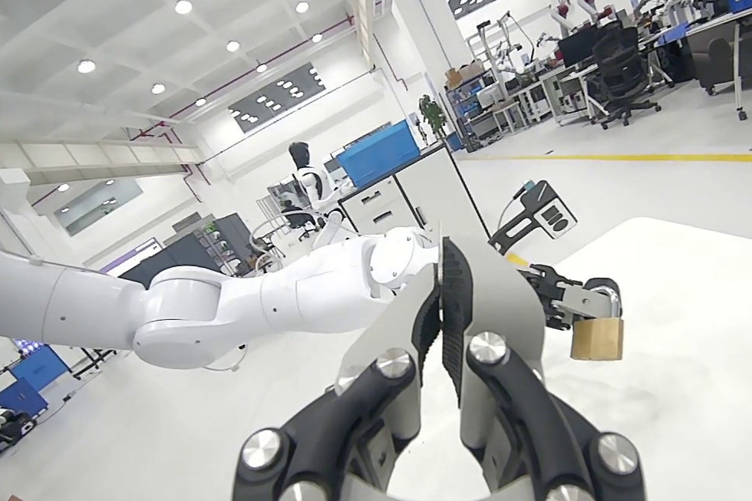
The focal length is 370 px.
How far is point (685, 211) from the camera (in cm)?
203.8
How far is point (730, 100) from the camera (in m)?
3.105
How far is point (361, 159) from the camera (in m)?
2.365
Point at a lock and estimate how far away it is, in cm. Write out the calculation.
Position in the image: (598, 337)
Endpoints: (597, 318), (597, 360)
Size in pixels = 360 - 318 = 42 px
Physical size: about 3.6 cm
Depth = focal length * physical size / size in pixels = 370 * 3.6 / 42 = 31.7 cm
